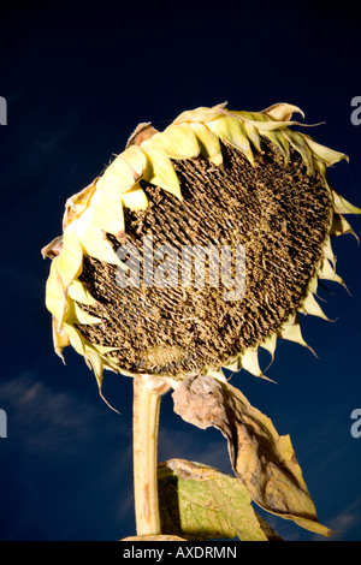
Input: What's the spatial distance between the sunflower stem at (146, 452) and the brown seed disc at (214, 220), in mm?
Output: about 188 millimeters
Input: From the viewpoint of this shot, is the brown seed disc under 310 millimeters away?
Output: nope
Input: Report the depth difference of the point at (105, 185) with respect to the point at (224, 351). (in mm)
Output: about -127 millimeters
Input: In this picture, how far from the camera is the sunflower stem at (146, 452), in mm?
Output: about 585 millimeters
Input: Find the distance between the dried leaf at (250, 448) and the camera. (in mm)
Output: about 567 millimeters
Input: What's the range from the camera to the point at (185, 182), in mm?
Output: about 476 millimeters
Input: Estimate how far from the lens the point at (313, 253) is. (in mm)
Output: about 560 millimeters
